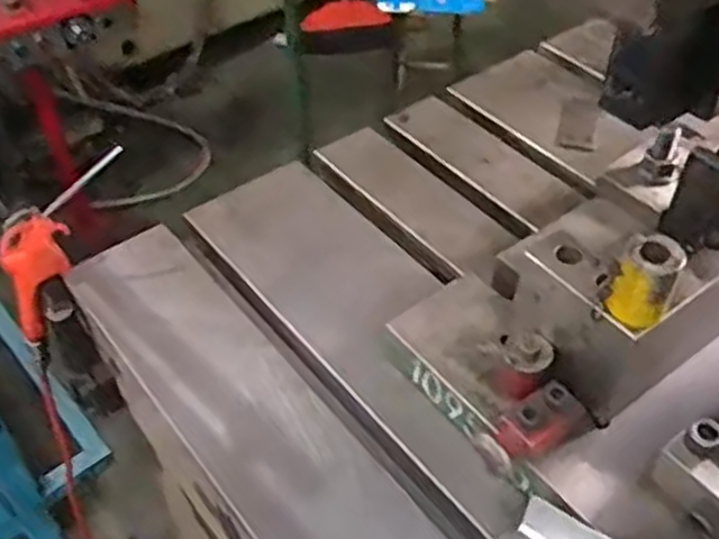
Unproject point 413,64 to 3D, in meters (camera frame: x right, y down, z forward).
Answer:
(0.153, -0.576, 2.287)

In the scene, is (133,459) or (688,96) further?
(133,459)

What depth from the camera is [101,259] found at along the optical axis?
77.2 cm

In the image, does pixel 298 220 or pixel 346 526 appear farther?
pixel 298 220

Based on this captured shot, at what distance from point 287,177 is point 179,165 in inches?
52.17

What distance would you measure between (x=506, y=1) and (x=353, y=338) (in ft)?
5.577

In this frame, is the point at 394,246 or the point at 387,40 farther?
the point at 387,40

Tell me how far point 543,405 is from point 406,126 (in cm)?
41.5

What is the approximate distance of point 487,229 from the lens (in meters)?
0.841

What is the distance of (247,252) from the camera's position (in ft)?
2.640

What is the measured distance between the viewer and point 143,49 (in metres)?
2.032

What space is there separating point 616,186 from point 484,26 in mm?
1596

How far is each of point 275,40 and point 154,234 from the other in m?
1.466

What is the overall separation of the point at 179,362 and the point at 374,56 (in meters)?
1.713

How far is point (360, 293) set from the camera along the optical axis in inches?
30.62

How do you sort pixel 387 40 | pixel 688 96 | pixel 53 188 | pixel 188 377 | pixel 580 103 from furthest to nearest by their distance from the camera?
pixel 387 40, pixel 53 188, pixel 580 103, pixel 188 377, pixel 688 96

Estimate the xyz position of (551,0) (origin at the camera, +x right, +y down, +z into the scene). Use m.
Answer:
(0.521, -0.732, 2.211)

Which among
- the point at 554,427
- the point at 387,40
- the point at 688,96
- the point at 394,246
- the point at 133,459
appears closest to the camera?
the point at 688,96

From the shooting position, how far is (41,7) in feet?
4.816

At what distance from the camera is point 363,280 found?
2.581 feet

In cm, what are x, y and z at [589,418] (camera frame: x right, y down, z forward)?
(17.6, 11.4, 62.2)

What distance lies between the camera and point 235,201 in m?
0.830

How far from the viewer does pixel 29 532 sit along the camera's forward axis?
0.964 meters
